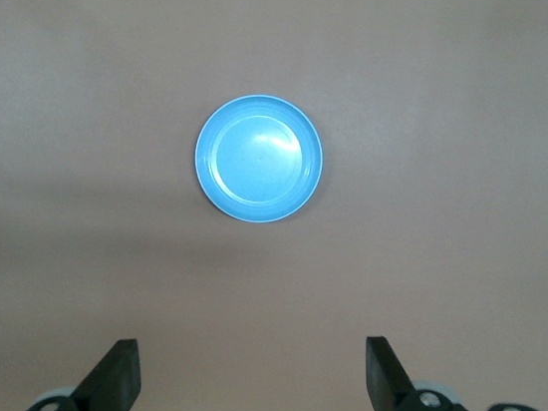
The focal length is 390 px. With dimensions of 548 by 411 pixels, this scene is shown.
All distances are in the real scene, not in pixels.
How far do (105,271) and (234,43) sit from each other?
42.5 cm

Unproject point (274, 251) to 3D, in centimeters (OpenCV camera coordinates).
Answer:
(0.1, 7.7, 64.2)

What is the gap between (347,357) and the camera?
2.201 ft

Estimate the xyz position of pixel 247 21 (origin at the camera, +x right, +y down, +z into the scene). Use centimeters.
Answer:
(-4.1, -28.5, 59.2)

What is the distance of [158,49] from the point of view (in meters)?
0.595

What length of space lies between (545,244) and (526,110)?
0.232 meters

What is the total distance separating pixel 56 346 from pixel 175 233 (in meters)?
0.285

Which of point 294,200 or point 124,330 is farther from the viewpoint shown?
point 124,330

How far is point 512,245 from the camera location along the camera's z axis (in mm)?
649

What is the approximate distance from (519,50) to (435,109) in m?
0.163

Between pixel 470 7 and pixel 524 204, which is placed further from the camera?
pixel 524 204

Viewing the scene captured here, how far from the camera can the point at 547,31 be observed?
0.603 meters

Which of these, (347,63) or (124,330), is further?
(124,330)

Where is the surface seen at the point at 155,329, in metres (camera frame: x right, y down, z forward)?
(-0.200, 0.211, 0.657)

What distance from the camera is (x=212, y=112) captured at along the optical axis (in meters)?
0.610

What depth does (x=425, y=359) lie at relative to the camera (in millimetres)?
674

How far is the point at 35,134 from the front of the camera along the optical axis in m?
0.609

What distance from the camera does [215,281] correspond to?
64.7 centimetres

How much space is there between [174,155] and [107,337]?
33.2 centimetres

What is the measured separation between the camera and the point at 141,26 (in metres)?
0.590

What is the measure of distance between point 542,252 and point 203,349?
606 millimetres
